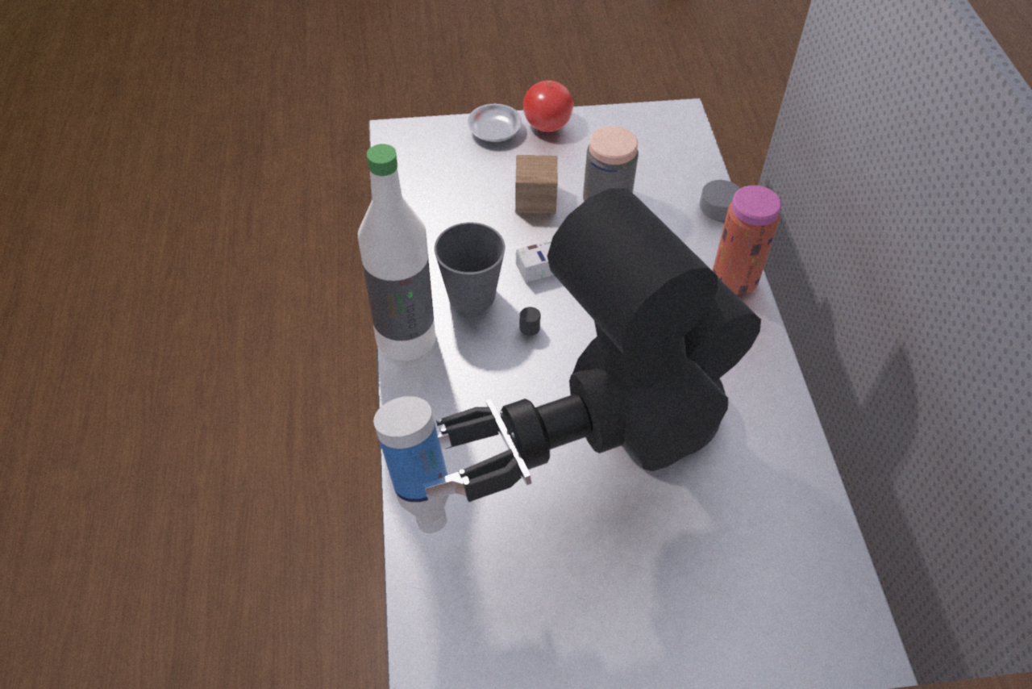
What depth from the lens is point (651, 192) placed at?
135.4 centimetres

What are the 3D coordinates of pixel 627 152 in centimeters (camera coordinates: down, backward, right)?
(-25.5, -124.4, 14.8)

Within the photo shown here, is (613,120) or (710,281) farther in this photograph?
(613,120)

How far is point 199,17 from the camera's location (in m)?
3.174

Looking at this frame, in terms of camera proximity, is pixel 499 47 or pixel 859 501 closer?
pixel 859 501

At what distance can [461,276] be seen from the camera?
3.733 ft

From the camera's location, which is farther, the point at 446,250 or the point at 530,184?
the point at 530,184

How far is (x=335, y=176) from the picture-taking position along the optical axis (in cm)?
270.5

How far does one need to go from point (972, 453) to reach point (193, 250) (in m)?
2.046

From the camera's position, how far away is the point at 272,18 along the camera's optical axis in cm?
317.5

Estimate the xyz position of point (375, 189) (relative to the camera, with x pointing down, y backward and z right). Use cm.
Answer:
(-16.1, -97.3, -14.6)

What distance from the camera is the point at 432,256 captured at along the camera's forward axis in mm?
1273

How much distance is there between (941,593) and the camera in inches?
45.44

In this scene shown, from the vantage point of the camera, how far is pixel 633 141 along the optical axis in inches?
49.48

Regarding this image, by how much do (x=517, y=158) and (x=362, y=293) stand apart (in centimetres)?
120.3

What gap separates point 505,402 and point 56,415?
4.954 ft

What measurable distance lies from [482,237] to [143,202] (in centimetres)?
176.7
